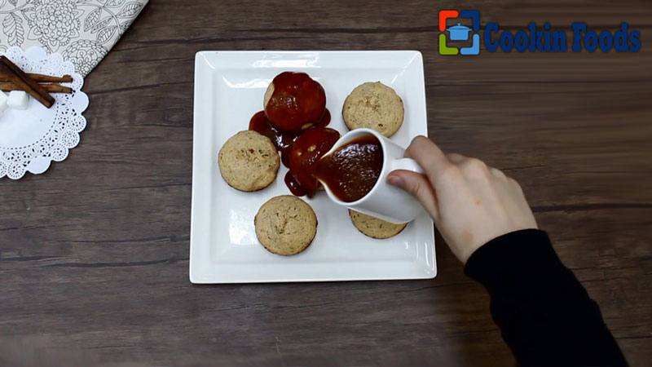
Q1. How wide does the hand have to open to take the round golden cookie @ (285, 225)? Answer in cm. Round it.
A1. about 7 cm

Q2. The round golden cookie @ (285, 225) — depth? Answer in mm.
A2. about 717 mm

